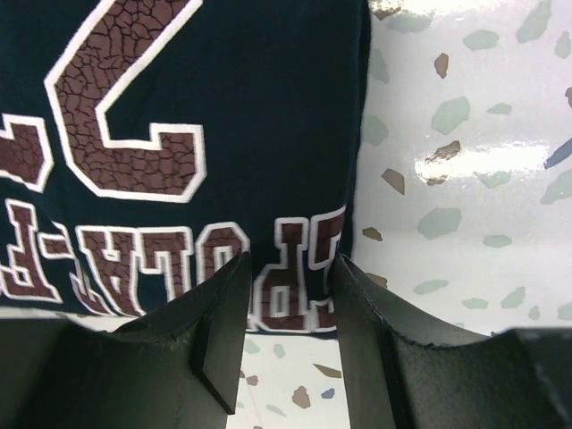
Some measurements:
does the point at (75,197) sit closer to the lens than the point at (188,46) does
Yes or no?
No
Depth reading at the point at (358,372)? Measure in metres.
0.09
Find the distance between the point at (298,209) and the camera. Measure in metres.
0.14
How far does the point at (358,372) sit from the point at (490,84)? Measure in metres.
0.12
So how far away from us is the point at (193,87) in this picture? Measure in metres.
0.13
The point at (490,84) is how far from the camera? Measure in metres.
0.13
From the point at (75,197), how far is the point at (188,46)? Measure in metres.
0.08
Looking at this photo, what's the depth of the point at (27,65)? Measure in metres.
0.13
